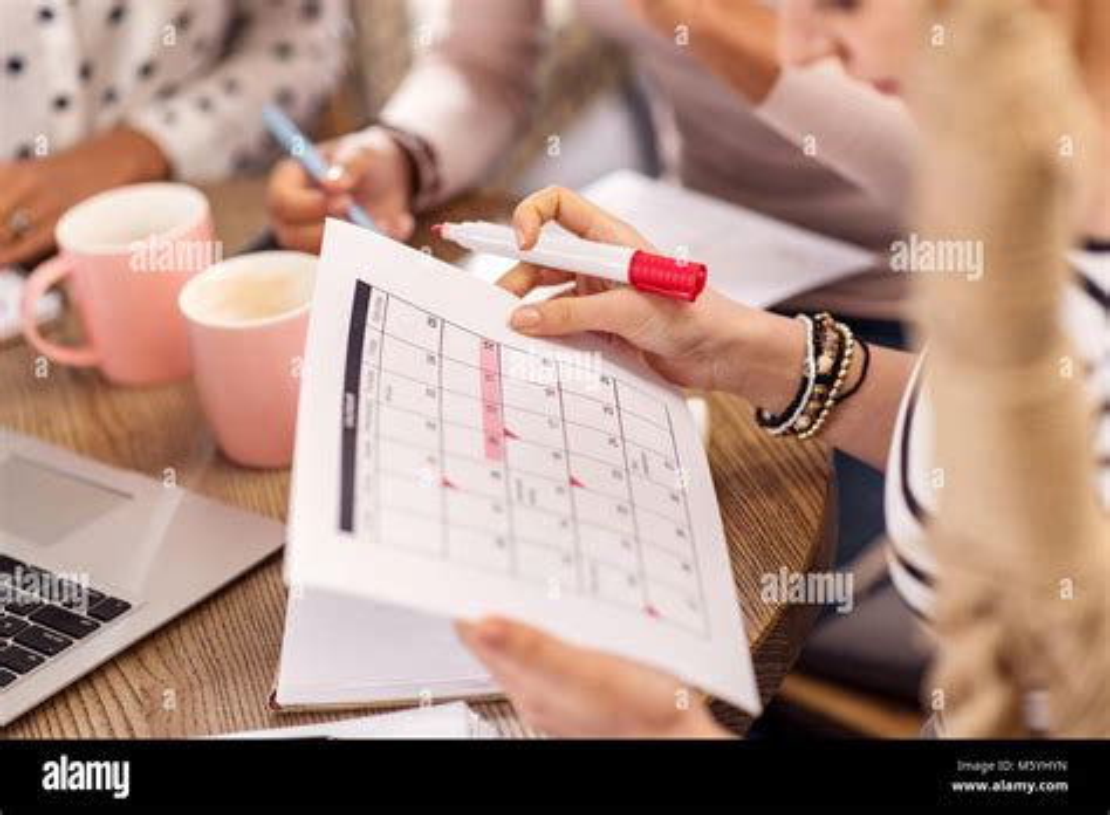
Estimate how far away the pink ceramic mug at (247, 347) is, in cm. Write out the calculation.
Edge pixels: (273, 251), (245, 466)
Actual size ≈ 12.7 cm
Size in the image = √((273 - 245)² + (466 - 251)²) = 217 px
Focal length ≈ 1420 px
Distance = focal length × actual size / size in the image = 1420 × 12.7 / 217 = 83.1 cm
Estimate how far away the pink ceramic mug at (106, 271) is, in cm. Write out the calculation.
Edge pixels: (122, 187), (123, 385)
Actual size ≈ 12.8 cm
Size in the image = √((123 - 122)² + (385 - 187)²) = 198 px
Distance = focal length × actual size / size in the image = 1420 × 12.8 / 198 = 91.8 cm
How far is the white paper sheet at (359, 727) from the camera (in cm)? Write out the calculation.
Edge pixels: (209, 736), (497, 736)
Actual size ≈ 13.1 cm
Size in the image = 497 - 209 = 288 px
Distance = focal length × actual size / size in the image = 1420 × 13.1 / 288 = 64.6 cm
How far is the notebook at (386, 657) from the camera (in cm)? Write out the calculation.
Edge pixels: (279, 661), (501, 695)
Actual size ≈ 10.6 cm
Size in the image = √((501 - 279)² + (695 - 661)²) = 225 px
Distance = focal length × actual size / size in the image = 1420 × 10.6 / 225 = 66.9 cm
